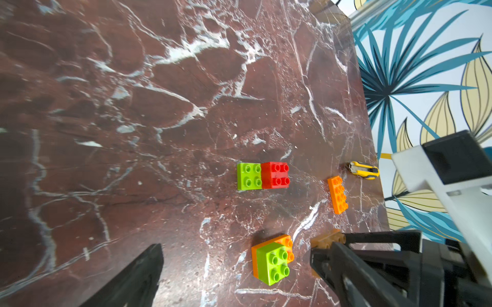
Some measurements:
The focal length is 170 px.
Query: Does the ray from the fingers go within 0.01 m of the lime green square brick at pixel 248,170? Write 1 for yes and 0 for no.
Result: 0
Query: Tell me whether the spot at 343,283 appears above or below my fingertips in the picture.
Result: below
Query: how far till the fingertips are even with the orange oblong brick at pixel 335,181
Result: about 0.211 m
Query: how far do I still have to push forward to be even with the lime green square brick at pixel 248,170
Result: about 0.123 m
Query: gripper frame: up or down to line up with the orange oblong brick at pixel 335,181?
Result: down
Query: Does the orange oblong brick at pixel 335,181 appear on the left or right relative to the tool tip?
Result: right
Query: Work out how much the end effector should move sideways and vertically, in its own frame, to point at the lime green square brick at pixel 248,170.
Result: right by 0.005 m and down by 0.028 m
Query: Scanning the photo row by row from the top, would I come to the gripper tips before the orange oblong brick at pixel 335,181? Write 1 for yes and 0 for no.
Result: 0
